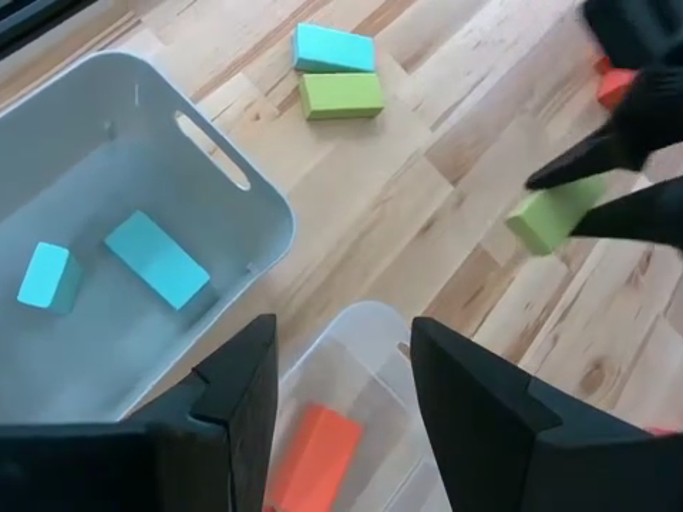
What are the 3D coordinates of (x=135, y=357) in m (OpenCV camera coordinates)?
(-0.126, 0.062, 0.273)

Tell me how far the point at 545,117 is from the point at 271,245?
309 mm

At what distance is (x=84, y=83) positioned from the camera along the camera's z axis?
0.750 feet

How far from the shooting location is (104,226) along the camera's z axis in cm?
28.0

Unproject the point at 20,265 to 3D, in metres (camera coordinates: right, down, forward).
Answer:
(-0.189, 0.005, 0.259)

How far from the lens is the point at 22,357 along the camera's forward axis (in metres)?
0.252

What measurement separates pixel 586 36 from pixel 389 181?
0.954 ft

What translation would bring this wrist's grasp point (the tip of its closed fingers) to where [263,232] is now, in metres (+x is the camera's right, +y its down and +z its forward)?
(-0.051, -0.034, 0.164)

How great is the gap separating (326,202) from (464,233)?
0.119 meters

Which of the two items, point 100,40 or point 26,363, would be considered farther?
point 100,40

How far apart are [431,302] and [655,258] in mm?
251

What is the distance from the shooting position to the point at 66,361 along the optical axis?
0.851 feet

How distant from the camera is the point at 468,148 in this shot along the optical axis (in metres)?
0.397

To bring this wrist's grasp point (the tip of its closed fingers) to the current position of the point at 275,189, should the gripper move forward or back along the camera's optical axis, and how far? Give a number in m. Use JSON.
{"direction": "forward", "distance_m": 0.130}

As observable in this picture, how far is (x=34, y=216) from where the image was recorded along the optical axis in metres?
0.266

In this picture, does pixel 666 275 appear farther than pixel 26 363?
Yes

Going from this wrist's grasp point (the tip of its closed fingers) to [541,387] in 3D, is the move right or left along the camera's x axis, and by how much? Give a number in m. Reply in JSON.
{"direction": "right", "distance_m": 0.027}

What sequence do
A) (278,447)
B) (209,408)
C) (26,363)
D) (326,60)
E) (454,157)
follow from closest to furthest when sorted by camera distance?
(209,408) → (26,363) → (278,447) → (326,60) → (454,157)

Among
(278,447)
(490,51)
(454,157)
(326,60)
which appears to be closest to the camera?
(278,447)

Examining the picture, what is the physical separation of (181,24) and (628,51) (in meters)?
0.281

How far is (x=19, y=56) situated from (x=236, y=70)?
0.140 metres

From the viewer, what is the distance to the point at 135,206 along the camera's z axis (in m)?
0.289

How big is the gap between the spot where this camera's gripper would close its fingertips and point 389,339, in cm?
23.5

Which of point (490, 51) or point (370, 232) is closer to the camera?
point (370, 232)

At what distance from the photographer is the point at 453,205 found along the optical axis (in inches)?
14.99

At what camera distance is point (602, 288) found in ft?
1.383

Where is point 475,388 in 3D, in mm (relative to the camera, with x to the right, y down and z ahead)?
(21, 21, 74)
